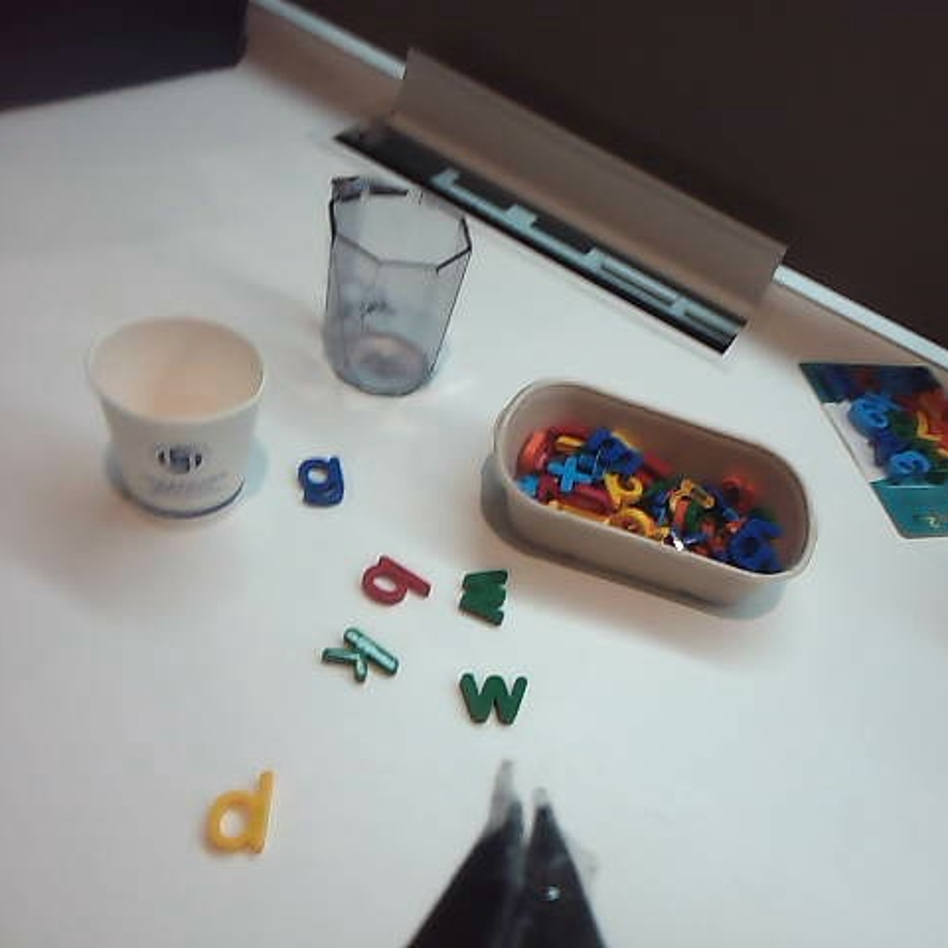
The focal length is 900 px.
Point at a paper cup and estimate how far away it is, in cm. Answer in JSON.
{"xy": [176, 380], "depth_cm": 45.2}
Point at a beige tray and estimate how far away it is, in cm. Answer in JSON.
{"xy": [700, 453], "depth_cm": 55.6}
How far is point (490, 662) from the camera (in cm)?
45.1
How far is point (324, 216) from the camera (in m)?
0.67
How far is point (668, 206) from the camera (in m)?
0.74
